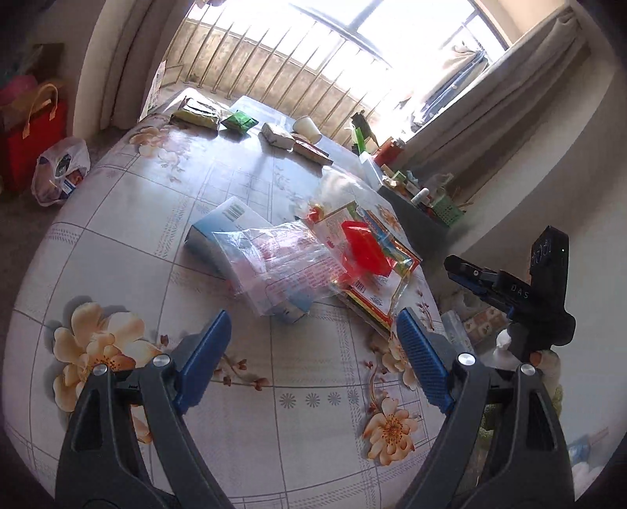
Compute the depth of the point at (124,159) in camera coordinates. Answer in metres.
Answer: 0.203 m
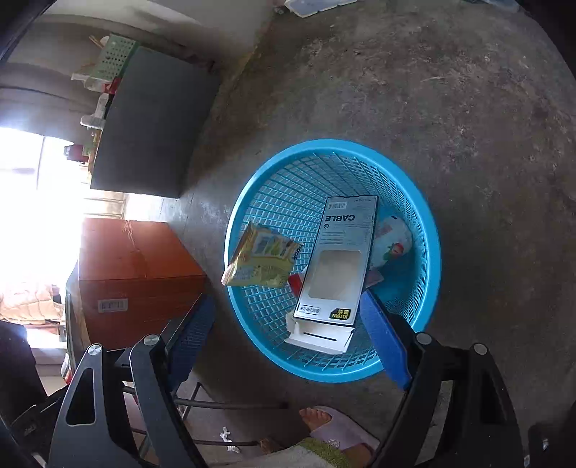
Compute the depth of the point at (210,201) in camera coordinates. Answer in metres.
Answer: 0.689 m
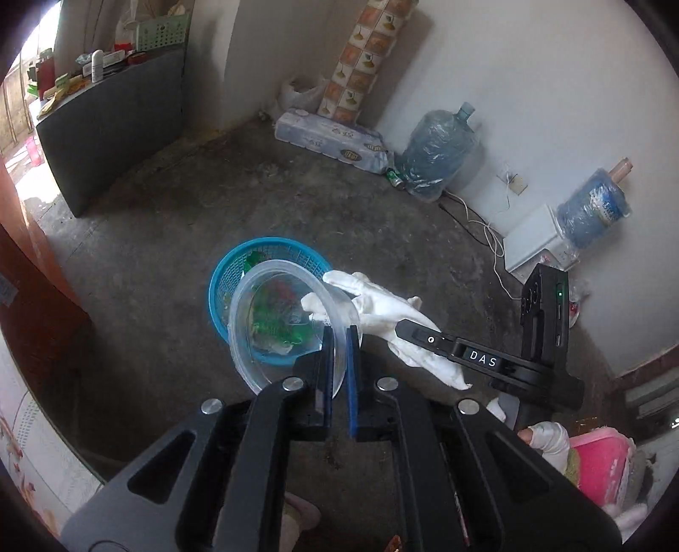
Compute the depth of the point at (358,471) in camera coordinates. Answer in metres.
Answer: 0.512 m
